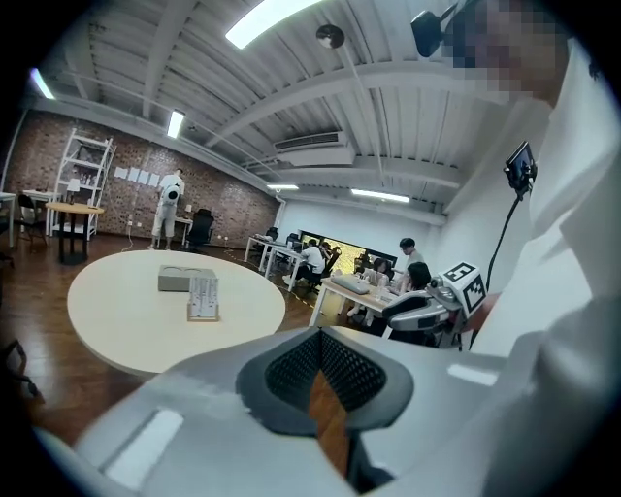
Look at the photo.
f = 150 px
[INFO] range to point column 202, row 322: 36.3 centimeters
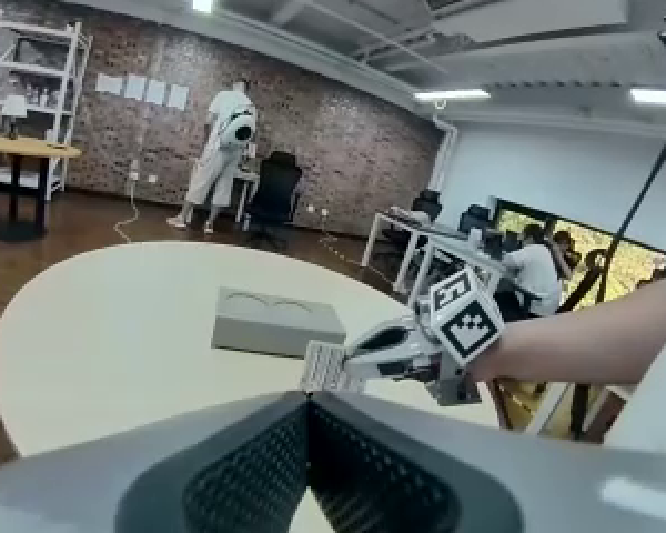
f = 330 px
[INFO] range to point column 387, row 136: 486.2 centimeters
